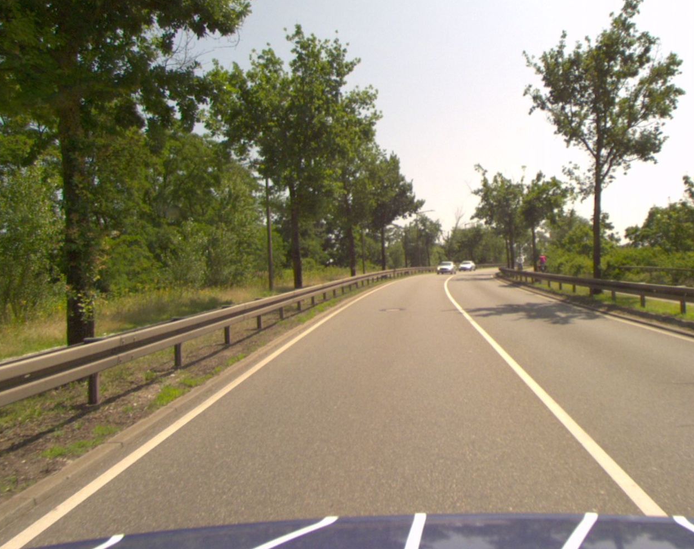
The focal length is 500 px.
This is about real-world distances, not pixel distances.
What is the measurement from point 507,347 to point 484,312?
6.05 m

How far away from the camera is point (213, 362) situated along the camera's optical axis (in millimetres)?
8862

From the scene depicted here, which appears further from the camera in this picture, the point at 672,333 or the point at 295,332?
the point at 295,332

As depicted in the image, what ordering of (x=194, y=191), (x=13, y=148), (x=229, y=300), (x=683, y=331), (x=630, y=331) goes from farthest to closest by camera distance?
1. (x=194, y=191)
2. (x=13, y=148)
3. (x=229, y=300)
4. (x=630, y=331)
5. (x=683, y=331)

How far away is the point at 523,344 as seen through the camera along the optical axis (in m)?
9.23

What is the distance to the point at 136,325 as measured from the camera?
14.6 meters

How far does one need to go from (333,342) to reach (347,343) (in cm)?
31

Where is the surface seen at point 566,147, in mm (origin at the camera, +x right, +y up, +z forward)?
(8518, 4865, 18203)

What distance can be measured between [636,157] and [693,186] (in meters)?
7.94

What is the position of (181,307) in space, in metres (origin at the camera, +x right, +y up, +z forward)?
(-5.17, -1.06, 17.41)

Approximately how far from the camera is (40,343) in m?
11.8

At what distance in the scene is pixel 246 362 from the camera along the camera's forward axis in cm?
865

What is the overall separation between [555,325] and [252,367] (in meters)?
7.22

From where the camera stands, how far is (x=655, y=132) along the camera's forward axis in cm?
1478

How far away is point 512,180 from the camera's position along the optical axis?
1490 inches

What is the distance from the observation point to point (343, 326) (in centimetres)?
1307

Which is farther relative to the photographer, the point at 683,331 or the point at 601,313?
the point at 601,313

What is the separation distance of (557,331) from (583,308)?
14.2 feet

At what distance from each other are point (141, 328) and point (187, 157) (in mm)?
22988

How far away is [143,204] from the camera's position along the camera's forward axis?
33871 millimetres

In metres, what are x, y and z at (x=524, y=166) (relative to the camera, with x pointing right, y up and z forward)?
(13.72, 8.25, 36.72)

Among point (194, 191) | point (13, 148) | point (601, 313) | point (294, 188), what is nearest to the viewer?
point (601, 313)
